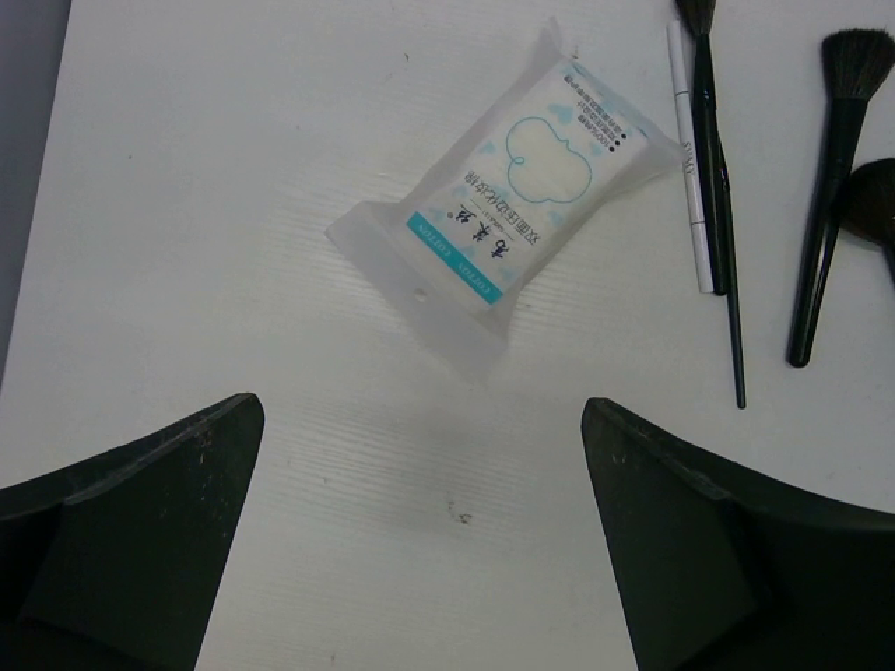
**Question:** If you covered the half of the photo that does show the thin black brush at pixel (859,56), which half would stay visible, left or right?
(A) left
(B) right
**Answer:** (A)

**Question:** In a Cartesian frame with y pointing up over the image, would subtracting the y of the thin black brush at pixel (859,56) from the y of the white packet at pixel (452,252) give a positive or negative number?
(A) positive
(B) negative
**Answer:** (B)

**Question:** Which side of the thin white pencil at pixel (676,35) is the thin black brush at pixel (859,56) not on, right or left?
(A) left
(B) right
**Answer:** (A)

**Question:** If the frame were rotated by one half-turn, where would the white packet at pixel (452,252) sit relative to the thin white pencil at pixel (676,35), right or left?
(A) right
(B) left
**Answer:** (A)

